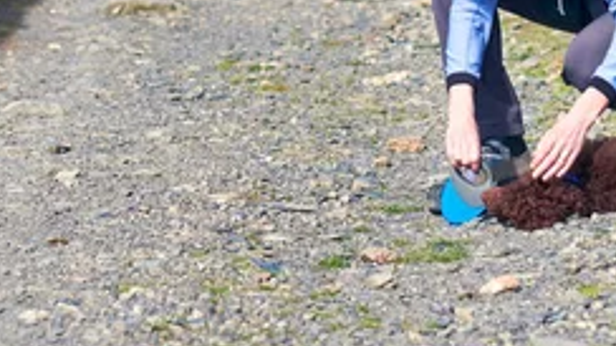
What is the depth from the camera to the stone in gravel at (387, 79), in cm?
1078.9
